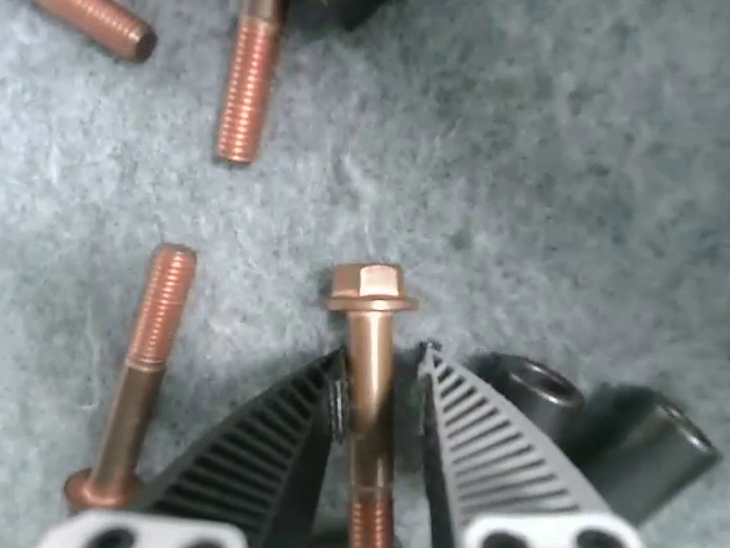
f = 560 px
[request] In three-dimensional space, how far apart are the spot at x=371, y=204 and the spot at x=414, y=436 in cm? Leave out the unit.
[reply] 5.3
[request] What is the distance between the camera and the spot at x=414, y=436 in cm? Leave out the unit.
[reply] 12.7
[request] Tell me the distance from the viewpoint to the spot at x=417, y=534. Report lengths in cm. Leave out the unit.
[reply] 13.4
[request] Tell me the distance from the camera to the spot at x=371, y=204. Report lengths in cm. Leave out the unit.
[reply] 12.5
[request] Depth estimate for the spot at x=545, y=360, please. Report lengths in cm. Leave out the unit.
[reply] 12.1
